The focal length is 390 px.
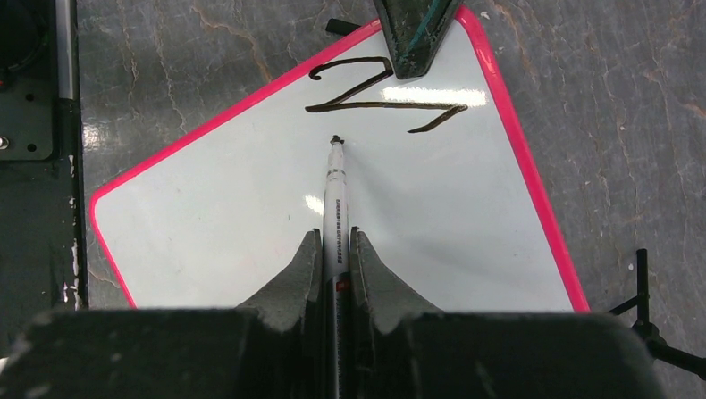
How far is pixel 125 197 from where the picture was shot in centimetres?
26.4

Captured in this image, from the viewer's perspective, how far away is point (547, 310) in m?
0.171

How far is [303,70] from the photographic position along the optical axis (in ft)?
0.616

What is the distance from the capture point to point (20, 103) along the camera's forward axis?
29.2 cm

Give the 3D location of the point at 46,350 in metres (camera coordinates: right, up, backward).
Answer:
(-0.026, -0.013, -0.032)

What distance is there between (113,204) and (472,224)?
9.69 inches

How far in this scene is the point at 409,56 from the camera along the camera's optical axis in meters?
0.160

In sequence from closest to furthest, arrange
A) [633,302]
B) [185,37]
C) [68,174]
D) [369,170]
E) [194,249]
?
[369,170], [194,249], [68,174], [185,37], [633,302]

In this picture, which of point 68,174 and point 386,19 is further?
point 68,174

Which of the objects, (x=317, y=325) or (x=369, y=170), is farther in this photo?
(x=369, y=170)

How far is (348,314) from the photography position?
114 millimetres

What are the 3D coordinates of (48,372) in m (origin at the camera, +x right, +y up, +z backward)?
(-0.025, -0.014, -0.031)

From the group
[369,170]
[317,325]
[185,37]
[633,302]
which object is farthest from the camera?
[633,302]

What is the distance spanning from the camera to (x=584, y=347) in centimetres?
3.3

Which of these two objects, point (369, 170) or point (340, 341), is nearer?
point (340, 341)

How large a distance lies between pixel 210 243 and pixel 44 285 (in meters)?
0.178

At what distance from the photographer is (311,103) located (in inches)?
7.51

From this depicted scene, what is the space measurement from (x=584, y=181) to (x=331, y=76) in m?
0.364

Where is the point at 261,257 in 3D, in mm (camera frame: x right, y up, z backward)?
(-54, -34, -225)

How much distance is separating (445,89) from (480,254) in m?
0.074

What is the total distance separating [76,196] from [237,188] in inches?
7.23

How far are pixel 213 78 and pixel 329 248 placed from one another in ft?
0.862

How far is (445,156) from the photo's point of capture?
6.70 inches
